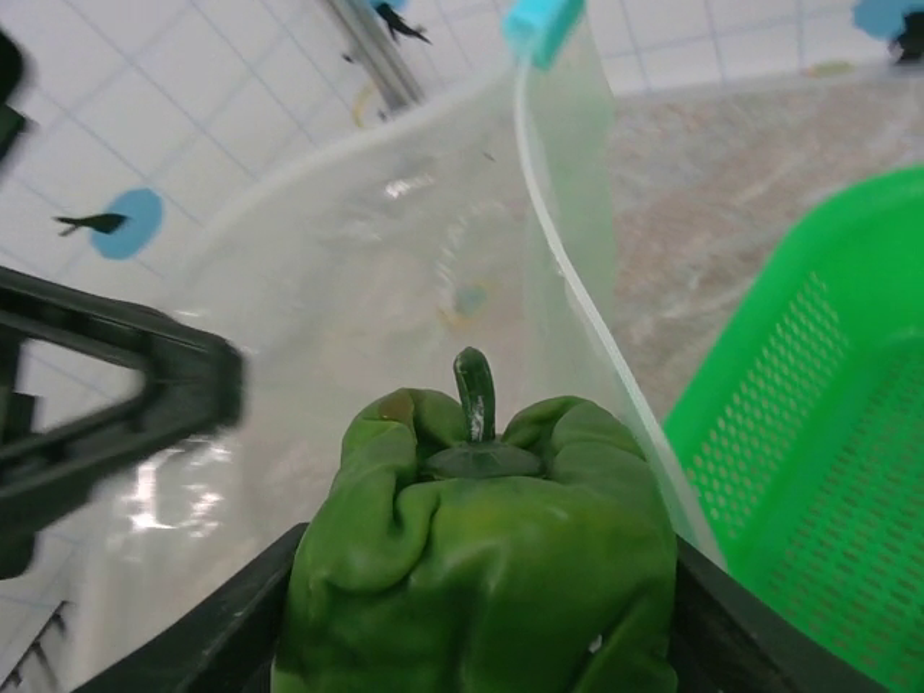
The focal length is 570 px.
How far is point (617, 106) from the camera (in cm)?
59.5
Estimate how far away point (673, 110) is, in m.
0.546
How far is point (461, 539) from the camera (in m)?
0.071
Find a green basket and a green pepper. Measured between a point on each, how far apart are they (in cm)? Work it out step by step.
Green basket: at (838, 433), depth ≈ 31.1 cm
Green pepper: at (475, 563), depth ≈ 6.9 cm
Offset across the image ≈ 20.6 cm
Depth offset = 31.1 - 6.9 = 24.2 cm
Distance = sqrt(offset across the image^2 + depth offset^2) = sqrt(20.6^2 + 24.2^2) = 31.8 cm
